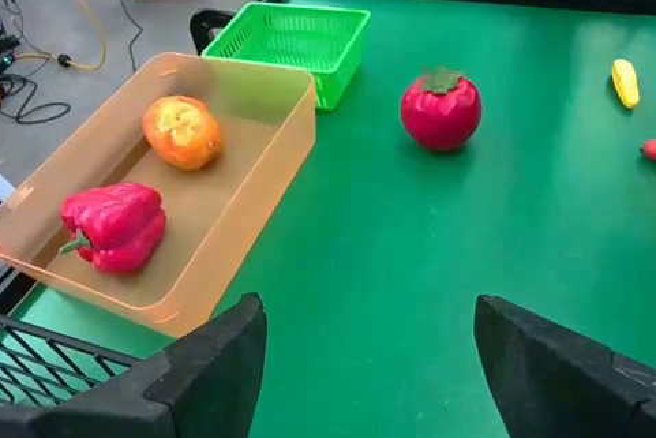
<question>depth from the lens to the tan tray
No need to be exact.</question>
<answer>13 inches</answer>
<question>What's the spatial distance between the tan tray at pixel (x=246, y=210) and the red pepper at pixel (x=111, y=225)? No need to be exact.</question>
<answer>4 inches</answer>
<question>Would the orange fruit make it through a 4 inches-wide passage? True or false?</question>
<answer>true</answer>
